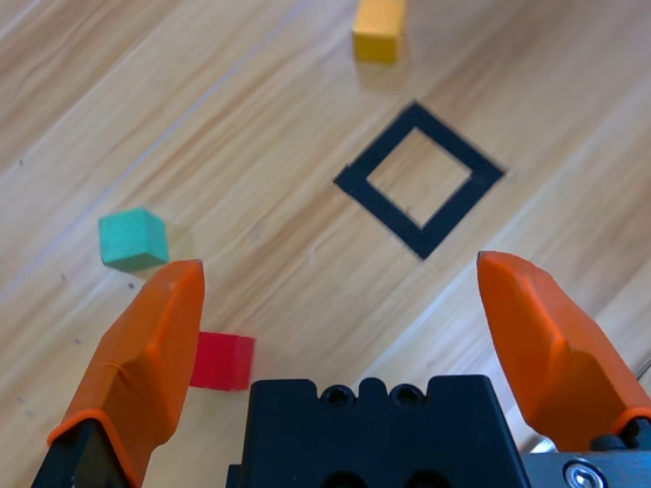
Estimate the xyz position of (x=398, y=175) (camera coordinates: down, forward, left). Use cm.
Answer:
(-5.8, 39.1, -6.1)

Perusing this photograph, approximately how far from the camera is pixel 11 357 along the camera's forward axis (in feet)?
1.319

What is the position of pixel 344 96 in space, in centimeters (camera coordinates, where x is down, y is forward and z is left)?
(-13.3, 41.7, -1.7)

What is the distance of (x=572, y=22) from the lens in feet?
1.318

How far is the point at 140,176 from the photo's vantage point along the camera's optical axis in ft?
1.406

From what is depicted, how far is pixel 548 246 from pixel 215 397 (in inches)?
11.29

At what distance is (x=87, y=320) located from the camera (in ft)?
1.312

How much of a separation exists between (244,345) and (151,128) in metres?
0.234

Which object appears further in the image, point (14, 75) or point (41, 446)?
point (14, 75)

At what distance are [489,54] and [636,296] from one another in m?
0.230

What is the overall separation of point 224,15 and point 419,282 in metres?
0.327

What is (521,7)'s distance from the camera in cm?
41.3

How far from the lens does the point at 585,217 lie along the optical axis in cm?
36.0

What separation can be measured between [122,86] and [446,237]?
0.348m

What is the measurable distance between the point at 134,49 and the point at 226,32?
0.100 m

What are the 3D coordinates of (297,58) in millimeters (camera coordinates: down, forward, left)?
(-176, 435, 27)

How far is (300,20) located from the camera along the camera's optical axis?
44.5 centimetres

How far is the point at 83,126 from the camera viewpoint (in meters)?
0.453

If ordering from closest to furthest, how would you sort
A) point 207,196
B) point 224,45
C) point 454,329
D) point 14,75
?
point 454,329 → point 207,196 → point 224,45 → point 14,75

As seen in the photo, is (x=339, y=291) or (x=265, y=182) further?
(x=265, y=182)

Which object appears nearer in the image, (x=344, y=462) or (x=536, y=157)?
(x=344, y=462)

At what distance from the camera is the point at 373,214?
386 mm

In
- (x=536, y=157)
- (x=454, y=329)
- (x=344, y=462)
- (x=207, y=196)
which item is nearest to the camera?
(x=344, y=462)
